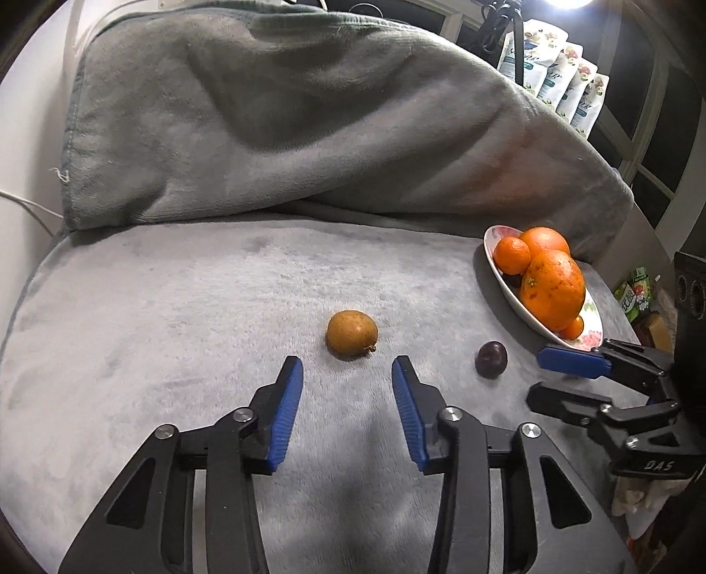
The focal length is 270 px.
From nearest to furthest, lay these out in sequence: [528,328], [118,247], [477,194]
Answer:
1. [118,247]
2. [528,328]
3. [477,194]

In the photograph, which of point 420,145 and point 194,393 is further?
point 420,145

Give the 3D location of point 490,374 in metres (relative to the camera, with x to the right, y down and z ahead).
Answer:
(0.100, 0.057, 0.167)

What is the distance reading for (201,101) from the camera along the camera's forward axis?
0.155 metres

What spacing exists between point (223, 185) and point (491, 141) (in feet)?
0.811

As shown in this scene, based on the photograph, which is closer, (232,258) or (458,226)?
(232,258)

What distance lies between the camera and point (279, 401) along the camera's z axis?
86 mm

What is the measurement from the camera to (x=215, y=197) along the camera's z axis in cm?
19.6

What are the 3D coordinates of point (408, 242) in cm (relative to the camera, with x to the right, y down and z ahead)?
(5.9, -4.9, 25.5)

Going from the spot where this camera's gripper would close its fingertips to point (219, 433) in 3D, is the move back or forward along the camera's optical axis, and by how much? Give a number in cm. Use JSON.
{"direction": "back", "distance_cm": 6.4}

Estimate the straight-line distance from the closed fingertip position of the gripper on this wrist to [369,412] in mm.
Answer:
33

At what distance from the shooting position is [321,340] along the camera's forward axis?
6.39 inches

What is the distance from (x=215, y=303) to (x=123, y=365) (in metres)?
0.074

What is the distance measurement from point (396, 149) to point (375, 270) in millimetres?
103

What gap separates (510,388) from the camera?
0.166 meters

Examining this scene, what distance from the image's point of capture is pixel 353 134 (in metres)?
0.195

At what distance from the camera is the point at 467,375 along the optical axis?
16.7 centimetres

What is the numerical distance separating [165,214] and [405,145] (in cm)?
21.4

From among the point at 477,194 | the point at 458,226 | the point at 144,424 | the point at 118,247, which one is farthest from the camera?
the point at 458,226

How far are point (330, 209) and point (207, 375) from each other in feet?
0.620

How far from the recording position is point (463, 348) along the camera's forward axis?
0.598ft

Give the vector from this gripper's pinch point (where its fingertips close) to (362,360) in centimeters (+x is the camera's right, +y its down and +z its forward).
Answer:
(0.9, 0.6, 2.9)

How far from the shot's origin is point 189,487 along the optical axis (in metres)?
0.057

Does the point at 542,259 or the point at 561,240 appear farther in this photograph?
the point at 561,240

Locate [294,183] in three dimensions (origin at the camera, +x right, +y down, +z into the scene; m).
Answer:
(-0.043, -0.089, 0.205)

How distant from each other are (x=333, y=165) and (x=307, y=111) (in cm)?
5.1

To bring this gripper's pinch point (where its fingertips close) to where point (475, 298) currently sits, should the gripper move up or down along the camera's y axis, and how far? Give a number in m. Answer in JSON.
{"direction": "up", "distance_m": 0.030}
